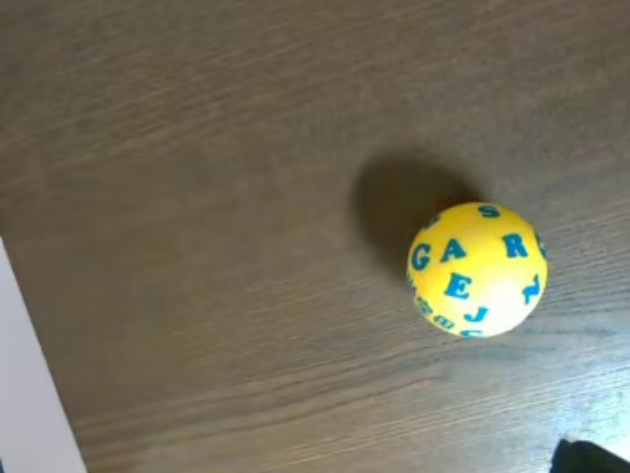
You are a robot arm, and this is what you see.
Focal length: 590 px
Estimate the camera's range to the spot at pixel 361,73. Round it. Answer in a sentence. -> The camera is 0.32m from the spot at pixel 361,73.
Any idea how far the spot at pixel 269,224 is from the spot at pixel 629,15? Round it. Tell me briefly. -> Roughly 0.22m.
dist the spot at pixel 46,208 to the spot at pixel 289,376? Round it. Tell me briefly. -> Somewhere around 0.17m.
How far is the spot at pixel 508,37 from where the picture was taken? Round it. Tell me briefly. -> 0.31m from the camera.
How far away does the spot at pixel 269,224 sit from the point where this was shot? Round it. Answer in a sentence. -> It's about 0.33m away.
